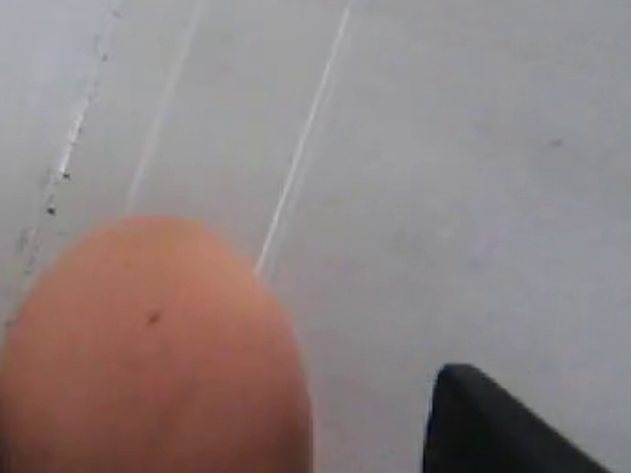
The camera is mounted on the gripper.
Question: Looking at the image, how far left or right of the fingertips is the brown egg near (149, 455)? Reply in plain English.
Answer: 0.5 cm left to line up with the brown egg near (149, 455).

